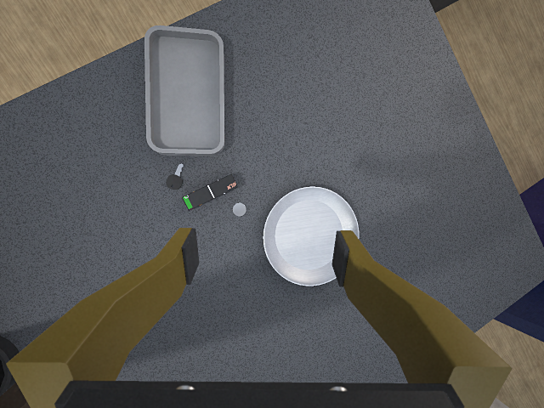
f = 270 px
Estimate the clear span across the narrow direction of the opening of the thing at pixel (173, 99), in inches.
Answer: 3.7 inches
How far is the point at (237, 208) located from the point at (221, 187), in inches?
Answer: 1.7 inches
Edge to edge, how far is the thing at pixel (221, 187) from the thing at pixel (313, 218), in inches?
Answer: 2.4 inches
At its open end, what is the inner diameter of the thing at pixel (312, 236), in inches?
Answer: 6.0 inches
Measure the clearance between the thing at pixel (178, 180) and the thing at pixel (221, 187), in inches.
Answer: 0.6 inches
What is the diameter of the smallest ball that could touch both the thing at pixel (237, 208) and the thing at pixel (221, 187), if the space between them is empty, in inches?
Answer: 0.8 inches
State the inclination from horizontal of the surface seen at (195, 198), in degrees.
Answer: 0 degrees
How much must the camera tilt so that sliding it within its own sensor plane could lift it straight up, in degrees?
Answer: 80 degrees
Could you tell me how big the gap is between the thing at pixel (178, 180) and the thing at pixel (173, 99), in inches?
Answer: 0.5 inches
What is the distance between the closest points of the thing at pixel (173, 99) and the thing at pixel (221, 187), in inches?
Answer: 1.4 inches
